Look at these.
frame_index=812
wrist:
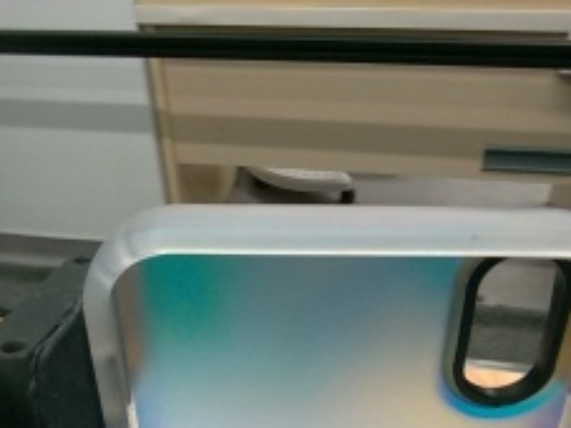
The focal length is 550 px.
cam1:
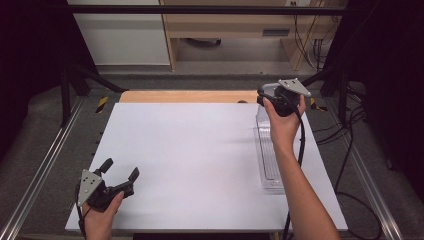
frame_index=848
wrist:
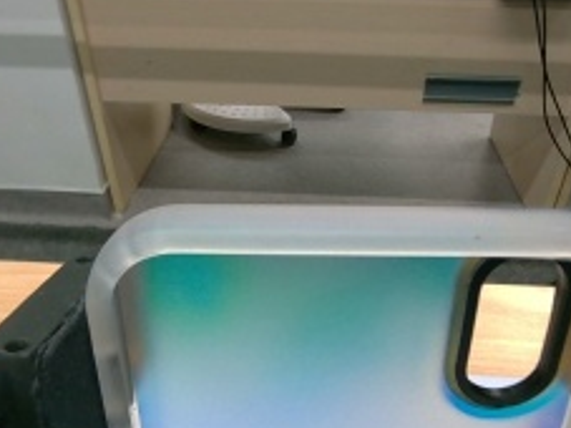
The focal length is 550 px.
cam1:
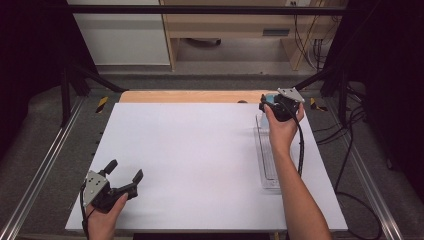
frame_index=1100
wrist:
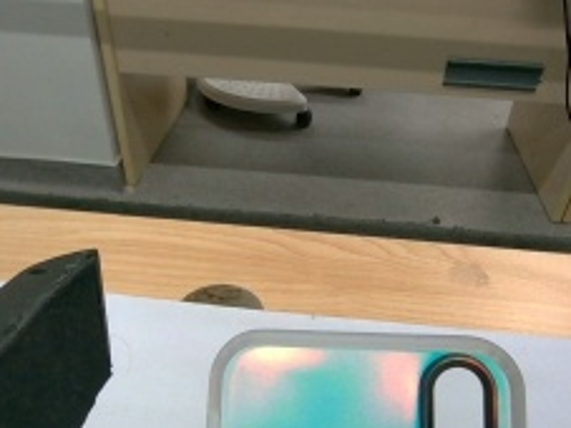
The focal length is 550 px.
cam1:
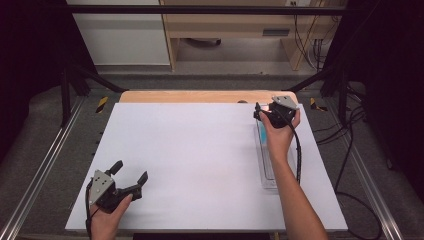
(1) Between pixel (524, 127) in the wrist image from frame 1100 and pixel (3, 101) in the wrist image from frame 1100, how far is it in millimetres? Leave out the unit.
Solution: 1515
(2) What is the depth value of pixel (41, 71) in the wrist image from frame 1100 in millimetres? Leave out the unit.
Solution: 1358
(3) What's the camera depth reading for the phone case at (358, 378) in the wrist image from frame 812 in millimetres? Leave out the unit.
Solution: 75
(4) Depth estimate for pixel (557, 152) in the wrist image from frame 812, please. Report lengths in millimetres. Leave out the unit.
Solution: 1260
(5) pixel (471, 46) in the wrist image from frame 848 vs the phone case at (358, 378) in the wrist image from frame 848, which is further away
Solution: pixel (471, 46) in the wrist image from frame 848
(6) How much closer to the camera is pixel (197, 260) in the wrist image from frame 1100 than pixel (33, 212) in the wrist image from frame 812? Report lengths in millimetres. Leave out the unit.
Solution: 1272
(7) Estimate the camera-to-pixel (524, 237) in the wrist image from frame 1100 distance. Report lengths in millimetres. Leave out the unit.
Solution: 1395
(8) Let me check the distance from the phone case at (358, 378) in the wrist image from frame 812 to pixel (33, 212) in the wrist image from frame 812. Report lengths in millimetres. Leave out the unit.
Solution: 1711
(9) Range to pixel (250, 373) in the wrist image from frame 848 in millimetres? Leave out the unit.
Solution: 74
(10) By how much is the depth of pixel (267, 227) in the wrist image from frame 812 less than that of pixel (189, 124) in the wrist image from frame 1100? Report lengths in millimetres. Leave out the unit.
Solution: 1810
